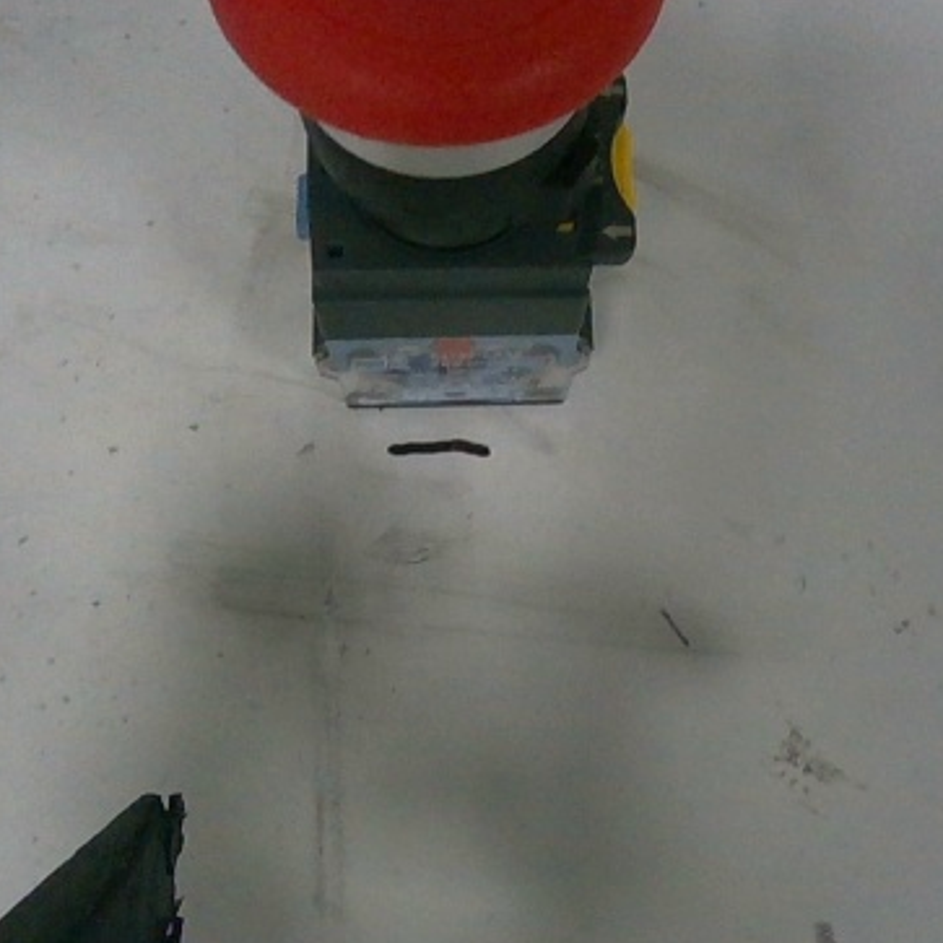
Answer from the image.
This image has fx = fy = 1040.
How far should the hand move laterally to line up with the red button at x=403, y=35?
Left 13 millimeters.
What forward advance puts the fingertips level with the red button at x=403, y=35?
11 millimeters.
